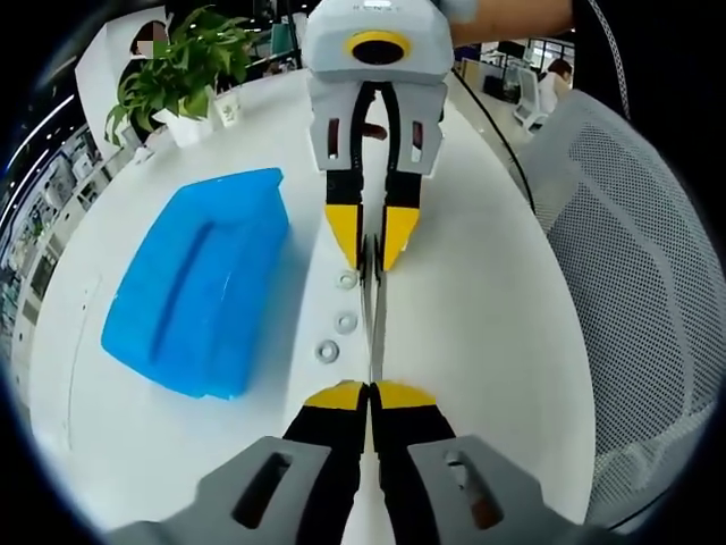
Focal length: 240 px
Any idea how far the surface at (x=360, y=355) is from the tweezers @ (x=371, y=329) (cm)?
about 1.8 centimetres
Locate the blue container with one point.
(x=199, y=284)
